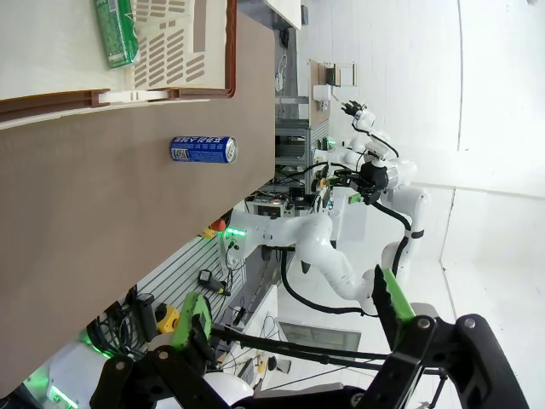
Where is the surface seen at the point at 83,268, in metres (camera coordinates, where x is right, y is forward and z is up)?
(-0.295, 0.413, -0.092)

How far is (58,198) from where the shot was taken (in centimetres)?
35.8

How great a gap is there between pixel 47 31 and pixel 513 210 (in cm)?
544.1

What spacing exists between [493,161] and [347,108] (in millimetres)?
2810

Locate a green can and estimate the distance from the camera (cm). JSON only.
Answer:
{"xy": [115, 31], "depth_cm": 35.4}

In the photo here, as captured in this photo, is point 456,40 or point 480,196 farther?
point 480,196

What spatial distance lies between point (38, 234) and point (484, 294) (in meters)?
4.810

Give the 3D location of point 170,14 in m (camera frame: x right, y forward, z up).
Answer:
(-0.156, 0.386, 0.295)

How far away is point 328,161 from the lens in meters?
2.791

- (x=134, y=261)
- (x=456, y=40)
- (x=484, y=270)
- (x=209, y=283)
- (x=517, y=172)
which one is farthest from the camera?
(x=484, y=270)

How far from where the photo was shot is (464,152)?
12.680ft

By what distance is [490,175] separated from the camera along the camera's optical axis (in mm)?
3843

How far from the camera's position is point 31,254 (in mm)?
318

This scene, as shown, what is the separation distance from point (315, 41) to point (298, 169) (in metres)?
2.403

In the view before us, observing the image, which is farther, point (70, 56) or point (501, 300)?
point (501, 300)

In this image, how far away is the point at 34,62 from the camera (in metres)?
0.274

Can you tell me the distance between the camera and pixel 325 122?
301.2 centimetres

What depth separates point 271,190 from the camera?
2954 millimetres
